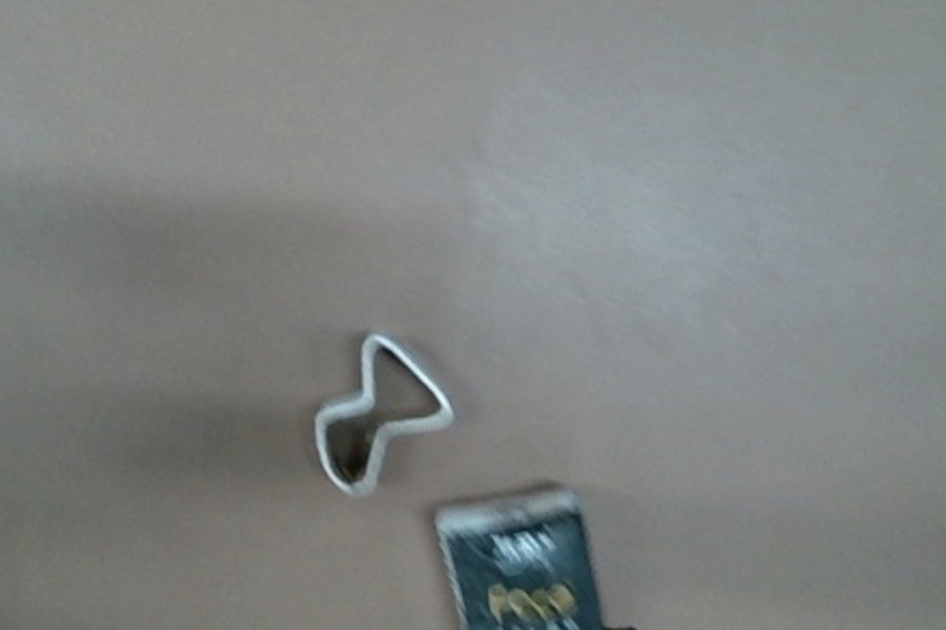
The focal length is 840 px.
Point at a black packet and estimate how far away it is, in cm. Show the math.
Position in the image: (514, 549)
Edges: (456, 606), (591, 580)
Span in pixels = √((591 − 456)² + (606 − 580)²) = 137 px
Physical span ≈ 5.0 cm
Distance from the camera = focal length × physical span ÷ span in pixels = 840 × 5.0 ÷ 137 = 30.7 cm
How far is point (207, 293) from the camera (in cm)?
31.5
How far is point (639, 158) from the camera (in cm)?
30.8
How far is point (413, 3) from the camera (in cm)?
30.1
